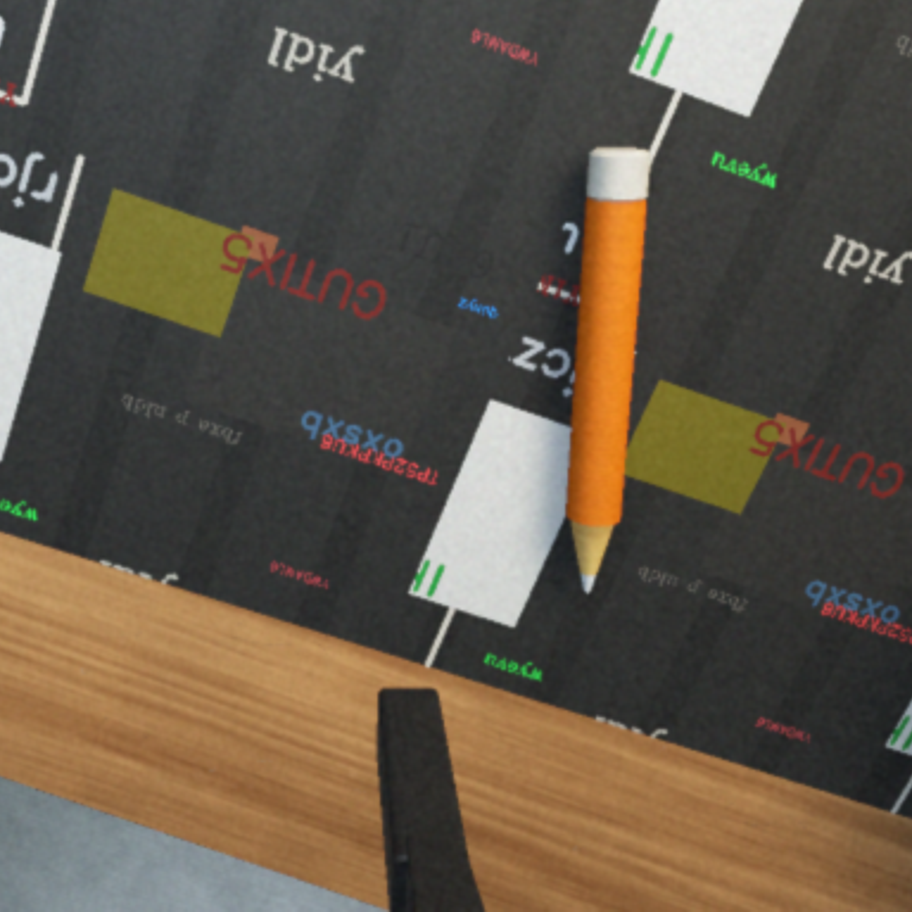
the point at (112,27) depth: 0.24 m
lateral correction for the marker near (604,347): right
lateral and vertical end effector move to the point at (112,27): left: 0.03 m and up: 0.11 m
